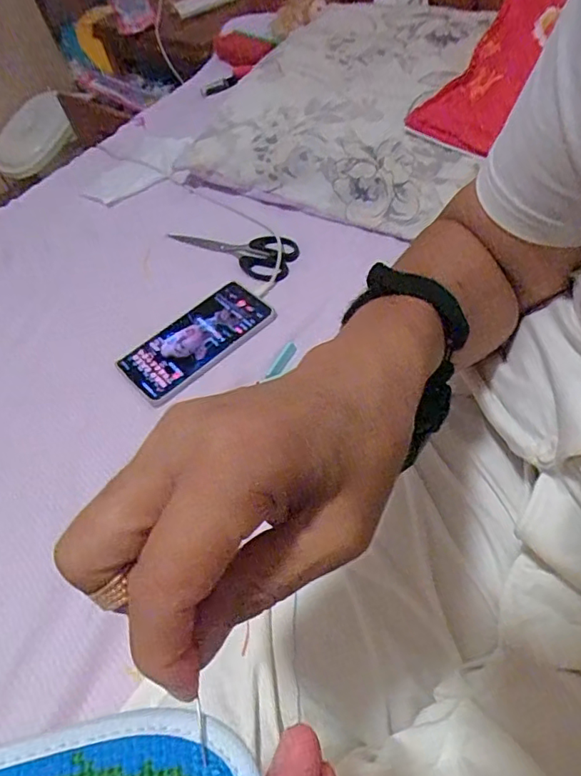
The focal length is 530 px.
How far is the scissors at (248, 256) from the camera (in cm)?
67.0
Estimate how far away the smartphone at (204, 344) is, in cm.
57.0
